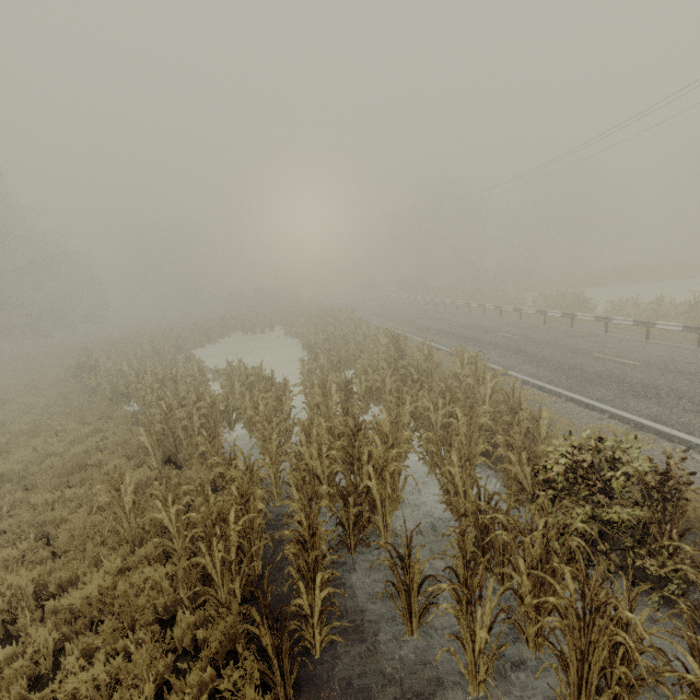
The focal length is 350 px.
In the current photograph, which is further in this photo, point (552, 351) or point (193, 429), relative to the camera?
point (552, 351)

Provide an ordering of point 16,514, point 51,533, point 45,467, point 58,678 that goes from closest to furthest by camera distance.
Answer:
point 58,678 < point 51,533 < point 16,514 < point 45,467

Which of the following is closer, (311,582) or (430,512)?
(311,582)

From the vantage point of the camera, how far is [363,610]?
5.07 m

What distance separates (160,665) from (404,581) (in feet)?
9.97

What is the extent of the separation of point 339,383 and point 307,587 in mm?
8158

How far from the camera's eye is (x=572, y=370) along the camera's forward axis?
12359 mm

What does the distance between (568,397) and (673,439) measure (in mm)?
2833

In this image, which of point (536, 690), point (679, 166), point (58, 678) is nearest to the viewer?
point (536, 690)

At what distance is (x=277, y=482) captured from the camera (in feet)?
24.6

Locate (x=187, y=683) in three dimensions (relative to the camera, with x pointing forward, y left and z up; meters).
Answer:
(4.04, 1.87, -3.84)

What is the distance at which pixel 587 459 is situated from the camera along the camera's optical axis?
4832 millimetres

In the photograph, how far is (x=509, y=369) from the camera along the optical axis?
44.2 feet

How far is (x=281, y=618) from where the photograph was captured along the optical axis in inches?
199

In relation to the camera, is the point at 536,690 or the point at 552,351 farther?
the point at 552,351

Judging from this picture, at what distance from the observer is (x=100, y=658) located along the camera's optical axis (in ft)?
14.2

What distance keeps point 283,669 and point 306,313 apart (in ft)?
106

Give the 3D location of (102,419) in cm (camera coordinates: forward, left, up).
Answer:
(1390, 984, -276)

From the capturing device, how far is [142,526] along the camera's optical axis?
6.66 m

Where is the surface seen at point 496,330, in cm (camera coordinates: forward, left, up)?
(1986, -829, 109)

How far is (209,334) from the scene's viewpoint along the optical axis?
29.5m
